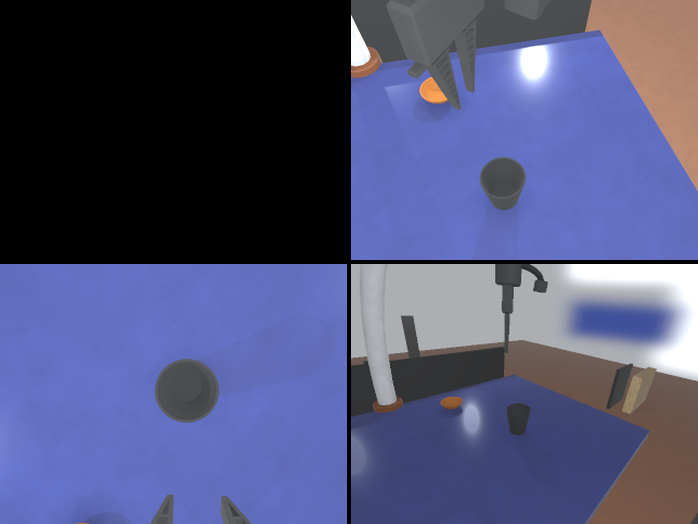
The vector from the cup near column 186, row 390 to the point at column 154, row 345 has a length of 79 mm.
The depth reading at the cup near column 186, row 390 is 394 mm.
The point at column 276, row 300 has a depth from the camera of 380 mm.
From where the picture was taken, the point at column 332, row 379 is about 390 mm away.
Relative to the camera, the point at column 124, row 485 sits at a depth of 418 mm.
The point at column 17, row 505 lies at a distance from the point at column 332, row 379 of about 507 mm.
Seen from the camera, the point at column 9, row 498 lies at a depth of 427 mm.
